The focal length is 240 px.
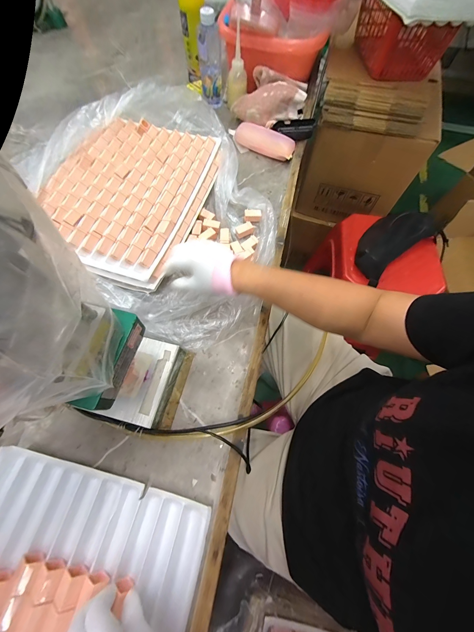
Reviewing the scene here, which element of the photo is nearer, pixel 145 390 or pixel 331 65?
pixel 145 390

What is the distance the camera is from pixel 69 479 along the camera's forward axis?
0.343 m

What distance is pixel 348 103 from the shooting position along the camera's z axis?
0.607 m

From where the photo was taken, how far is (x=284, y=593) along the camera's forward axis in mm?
466

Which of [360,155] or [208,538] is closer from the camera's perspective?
[208,538]

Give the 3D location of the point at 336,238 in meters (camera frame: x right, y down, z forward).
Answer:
(0.317, -0.246, 0.772)

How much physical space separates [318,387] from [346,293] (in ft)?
0.724

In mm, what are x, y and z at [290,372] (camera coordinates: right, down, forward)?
(114, 121, 522)

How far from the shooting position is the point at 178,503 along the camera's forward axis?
336 mm

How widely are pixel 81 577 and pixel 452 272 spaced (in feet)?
4.049

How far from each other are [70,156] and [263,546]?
834 millimetres

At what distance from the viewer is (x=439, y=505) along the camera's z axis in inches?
7.68

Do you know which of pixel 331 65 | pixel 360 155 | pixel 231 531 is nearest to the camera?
pixel 231 531

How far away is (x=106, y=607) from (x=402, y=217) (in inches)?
36.53

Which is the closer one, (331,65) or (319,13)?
(319,13)

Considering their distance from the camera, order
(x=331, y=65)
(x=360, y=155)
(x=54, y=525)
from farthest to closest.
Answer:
1. (x=360, y=155)
2. (x=331, y=65)
3. (x=54, y=525)

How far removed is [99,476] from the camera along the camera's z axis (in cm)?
34.2

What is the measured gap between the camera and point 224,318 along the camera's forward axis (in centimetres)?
44.4

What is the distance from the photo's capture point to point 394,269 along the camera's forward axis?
681 millimetres

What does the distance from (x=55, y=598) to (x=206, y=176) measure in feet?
2.281

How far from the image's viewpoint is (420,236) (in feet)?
2.230

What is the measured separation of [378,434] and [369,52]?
3.268 ft

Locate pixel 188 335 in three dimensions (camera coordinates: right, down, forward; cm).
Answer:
(-8.6, 3.4, 42.4)
